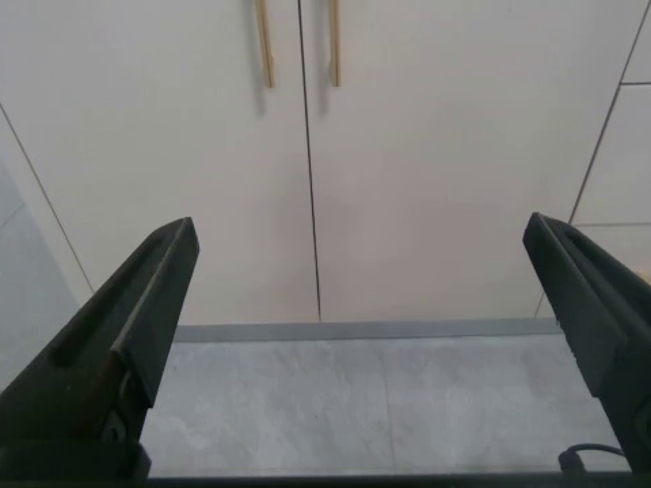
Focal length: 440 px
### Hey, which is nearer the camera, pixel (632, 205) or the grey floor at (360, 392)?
pixel (632, 205)

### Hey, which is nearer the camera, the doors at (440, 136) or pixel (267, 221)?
the doors at (440, 136)

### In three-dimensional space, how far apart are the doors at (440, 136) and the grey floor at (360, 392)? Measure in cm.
51.6 centimetres

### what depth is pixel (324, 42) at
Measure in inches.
20.7 inches

